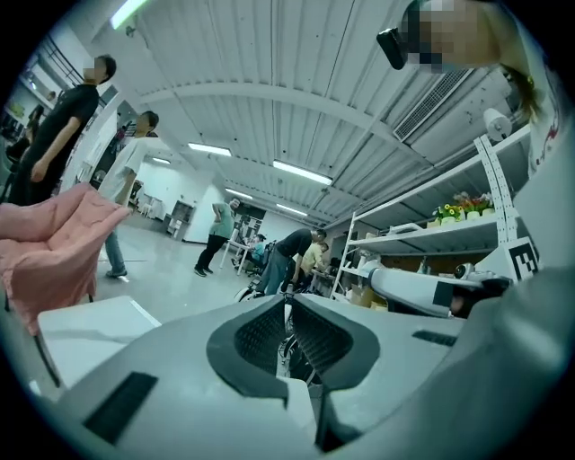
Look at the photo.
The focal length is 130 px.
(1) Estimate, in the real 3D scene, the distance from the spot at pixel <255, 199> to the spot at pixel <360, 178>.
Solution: 12.6 ft
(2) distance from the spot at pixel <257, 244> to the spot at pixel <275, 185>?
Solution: 6.9 ft
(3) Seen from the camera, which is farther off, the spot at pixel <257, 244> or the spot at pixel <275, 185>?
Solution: the spot at pixel <275, 185>
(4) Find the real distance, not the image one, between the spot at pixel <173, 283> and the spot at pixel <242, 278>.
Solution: 5.5 ft
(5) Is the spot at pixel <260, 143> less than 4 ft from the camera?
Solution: no
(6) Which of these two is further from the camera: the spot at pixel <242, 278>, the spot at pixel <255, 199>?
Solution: the spot at pixel <255, 199>
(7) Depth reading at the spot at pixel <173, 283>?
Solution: 5.5 ft
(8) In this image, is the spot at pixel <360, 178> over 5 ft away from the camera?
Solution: yes
